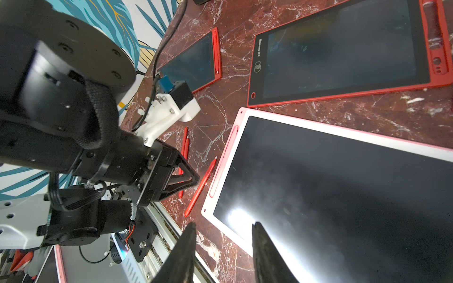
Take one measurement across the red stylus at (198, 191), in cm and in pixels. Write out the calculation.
Actual span ≈ 11.8 cm
Opposite edges: (185, 216), (217, 156)
Apparent span = sqrt((217 - 185)^2 + (216 - 156)^2) = 68 px
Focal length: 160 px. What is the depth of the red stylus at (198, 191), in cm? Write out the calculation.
Depth = focal length * actual span / apparent span = 160 * 11.8 / 68 = 27.8 cm
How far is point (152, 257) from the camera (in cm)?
31.0
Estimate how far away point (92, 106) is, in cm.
10.6
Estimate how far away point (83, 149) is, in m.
0.14
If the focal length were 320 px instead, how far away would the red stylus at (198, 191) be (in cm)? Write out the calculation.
Depth = focal length * actual span / apparent span = 320 * 11.8 / 68 = 55.5 cm
